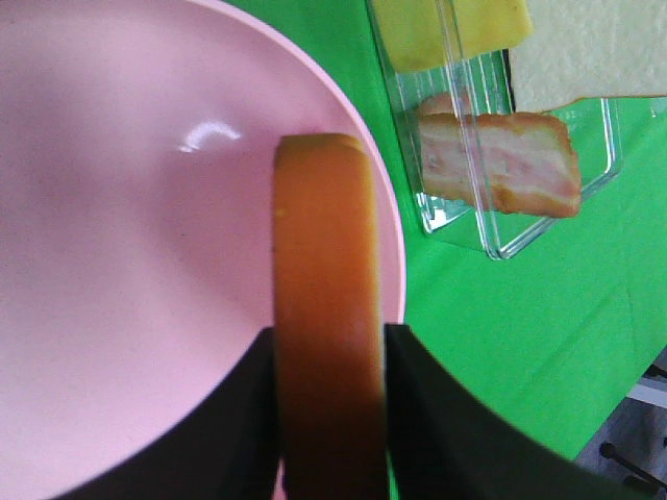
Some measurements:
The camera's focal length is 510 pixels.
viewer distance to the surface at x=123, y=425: 7.1 in
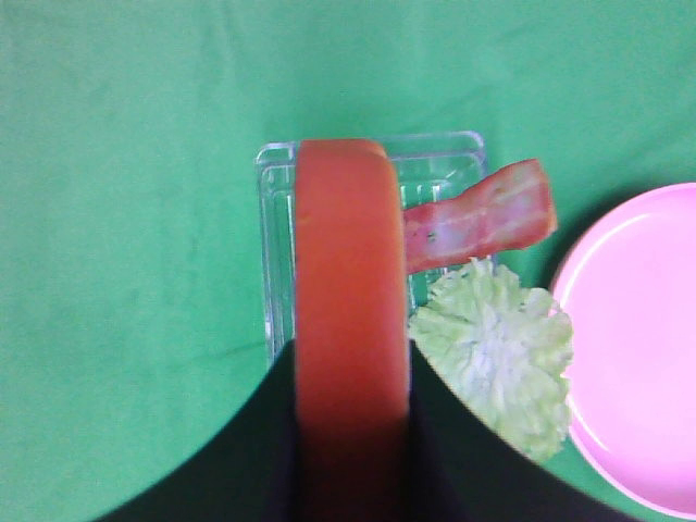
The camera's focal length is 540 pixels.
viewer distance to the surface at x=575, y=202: 14.5 in
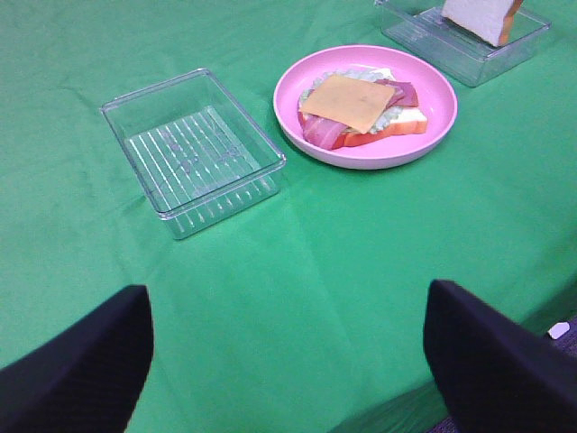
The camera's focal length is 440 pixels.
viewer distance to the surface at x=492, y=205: 17.8 in
